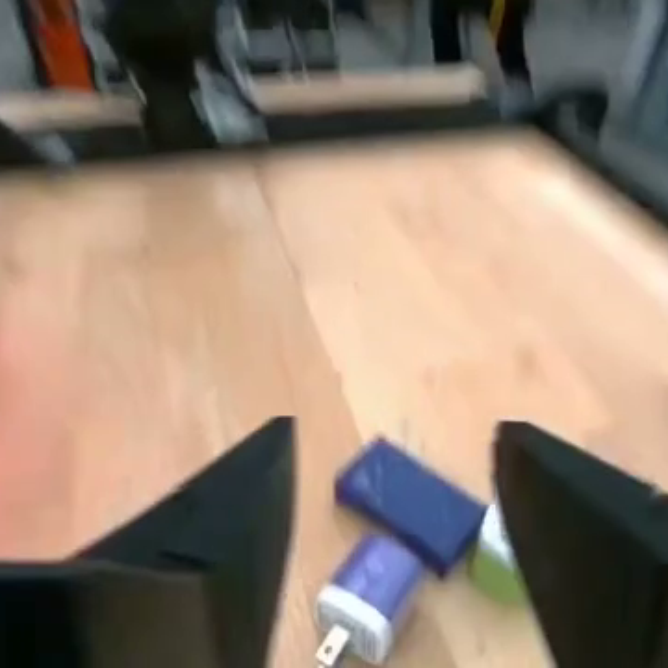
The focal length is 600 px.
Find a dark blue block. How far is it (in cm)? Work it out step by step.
Position in the image: (388, 485)
Edges: (349, 465), (470, 546)
Size in pixels = √((470 - 349)² + (546 - 465)²) = 146 px
Physical size ≈ 6.1 cm
Distance from the camera = focal length × physical size / size in pixels = 600 × 6.1 / 146 = 25.1 cm
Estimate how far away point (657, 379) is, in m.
0.343
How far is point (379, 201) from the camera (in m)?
0.494
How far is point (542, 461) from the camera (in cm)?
8.5
